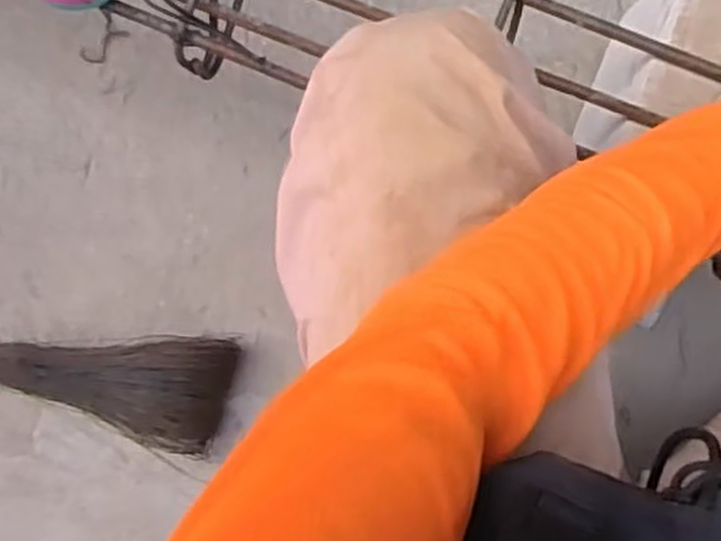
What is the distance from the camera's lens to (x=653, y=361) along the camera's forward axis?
79.5 centimetres

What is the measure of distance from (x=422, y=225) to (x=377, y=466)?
0.574 ft

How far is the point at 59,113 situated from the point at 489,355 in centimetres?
58.1

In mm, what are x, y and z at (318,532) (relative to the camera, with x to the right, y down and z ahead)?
(-14, 87, 281)

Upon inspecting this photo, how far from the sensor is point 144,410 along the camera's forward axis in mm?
760

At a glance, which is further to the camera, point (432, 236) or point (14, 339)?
point (14, 339)

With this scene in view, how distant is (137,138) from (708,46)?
0.503 metres

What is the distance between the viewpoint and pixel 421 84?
459 millimetres

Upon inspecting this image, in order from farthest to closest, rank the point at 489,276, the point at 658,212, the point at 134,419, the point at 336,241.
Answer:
the point at 134,419 > the point at 336,241 > the point at 658,212 > the point at 489,276

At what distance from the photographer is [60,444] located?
0.805m

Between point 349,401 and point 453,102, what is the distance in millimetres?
199

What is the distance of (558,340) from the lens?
397mm

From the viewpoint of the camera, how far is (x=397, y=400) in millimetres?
333

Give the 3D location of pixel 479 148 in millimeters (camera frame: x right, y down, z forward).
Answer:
(64, -65, 459)

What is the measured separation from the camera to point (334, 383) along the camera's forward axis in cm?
33.8

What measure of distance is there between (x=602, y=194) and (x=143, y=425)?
0.497 meters

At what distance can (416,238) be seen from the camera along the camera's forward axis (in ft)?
1.486

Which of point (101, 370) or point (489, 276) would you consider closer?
point (489, 276)

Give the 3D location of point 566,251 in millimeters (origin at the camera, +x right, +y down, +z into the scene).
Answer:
(96, -9, 400)

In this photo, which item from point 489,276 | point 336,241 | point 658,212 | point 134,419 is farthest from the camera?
point 134,419

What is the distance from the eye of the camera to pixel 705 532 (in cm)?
34.9

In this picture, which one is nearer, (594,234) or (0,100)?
(594,234)

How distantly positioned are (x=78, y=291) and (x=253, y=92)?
0.257 metres
